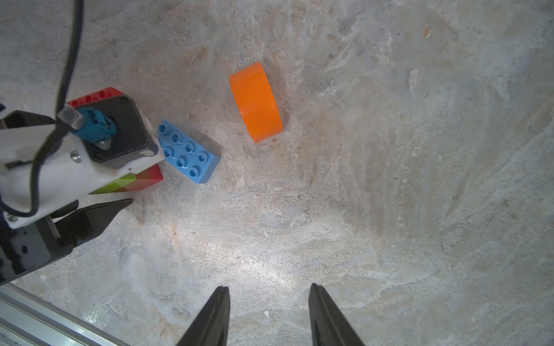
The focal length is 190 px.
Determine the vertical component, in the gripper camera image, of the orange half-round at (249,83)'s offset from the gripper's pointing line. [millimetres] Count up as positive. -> +85
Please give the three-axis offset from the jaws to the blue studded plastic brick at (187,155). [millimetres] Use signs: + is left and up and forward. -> [+82, +25, +120]
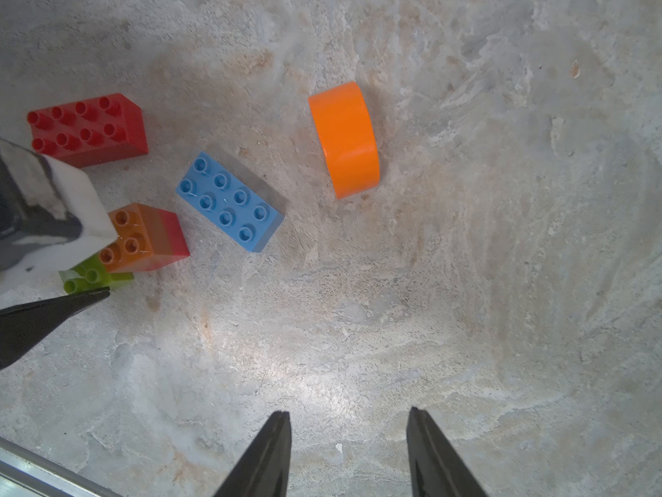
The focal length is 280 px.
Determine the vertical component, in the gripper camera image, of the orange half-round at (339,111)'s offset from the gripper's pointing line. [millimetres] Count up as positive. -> +89
